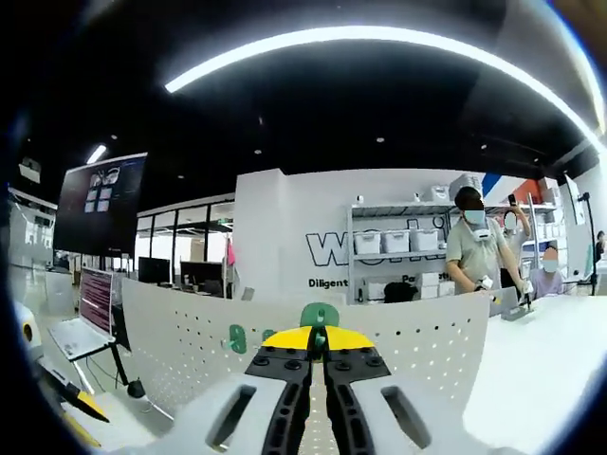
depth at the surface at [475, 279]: 1017 millimetres.
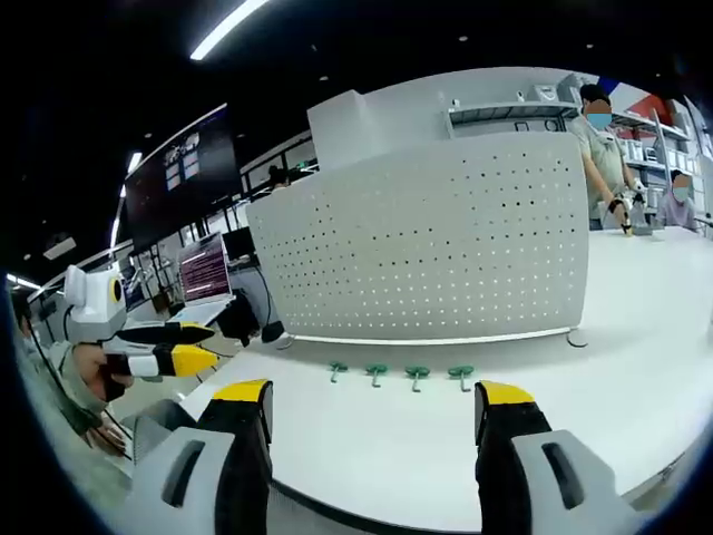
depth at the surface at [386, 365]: 430 millimetres.
